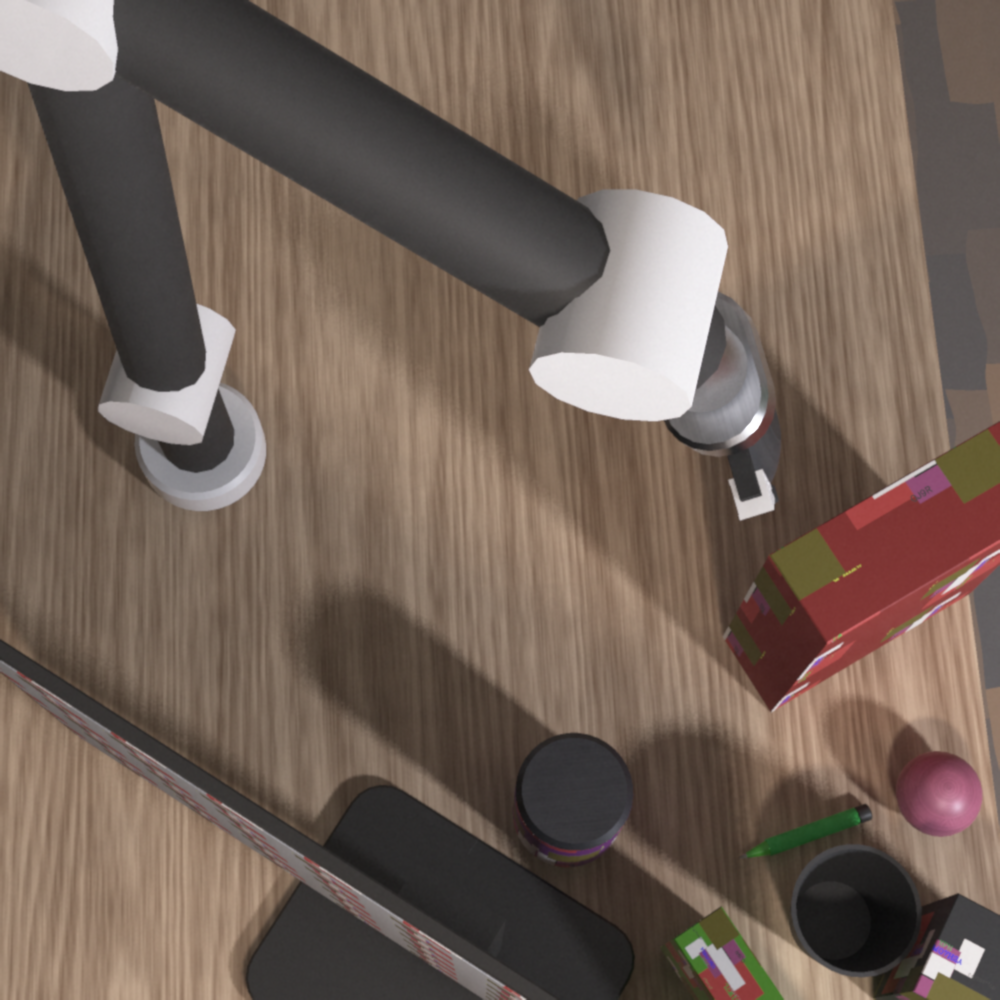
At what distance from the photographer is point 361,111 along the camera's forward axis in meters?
0.735

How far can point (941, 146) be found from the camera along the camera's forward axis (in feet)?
7.877

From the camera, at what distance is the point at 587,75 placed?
1.441 m

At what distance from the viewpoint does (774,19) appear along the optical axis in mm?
1457

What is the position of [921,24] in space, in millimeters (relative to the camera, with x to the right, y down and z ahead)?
(551, -622, 2452)

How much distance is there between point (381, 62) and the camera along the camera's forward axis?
56.77 inches

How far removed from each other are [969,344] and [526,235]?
1678 mm

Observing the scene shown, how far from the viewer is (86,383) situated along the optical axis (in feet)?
4.474

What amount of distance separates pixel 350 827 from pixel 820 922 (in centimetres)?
32.1

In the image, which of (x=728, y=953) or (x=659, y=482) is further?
(x=659, y=482)

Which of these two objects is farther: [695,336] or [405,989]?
[405,989]

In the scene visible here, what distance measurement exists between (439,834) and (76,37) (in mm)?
692

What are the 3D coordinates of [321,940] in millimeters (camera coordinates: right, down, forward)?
(-118, 292, 1241)

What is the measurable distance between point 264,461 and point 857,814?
0.481m

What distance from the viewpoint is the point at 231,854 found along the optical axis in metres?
1.267

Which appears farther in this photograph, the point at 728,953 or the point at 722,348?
the point at 728,953

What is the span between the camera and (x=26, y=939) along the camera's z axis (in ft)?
4.099
